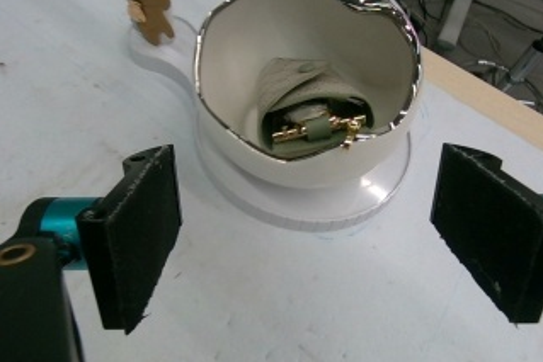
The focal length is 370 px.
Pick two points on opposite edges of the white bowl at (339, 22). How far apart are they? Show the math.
Physical size: about 12.0 cm
Edge pixels: (196, 86), (419, 86)
Size in the image = 419 - 196 = 223 px
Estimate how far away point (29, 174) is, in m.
0.242
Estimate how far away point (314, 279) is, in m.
0.235
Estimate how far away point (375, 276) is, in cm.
24.3
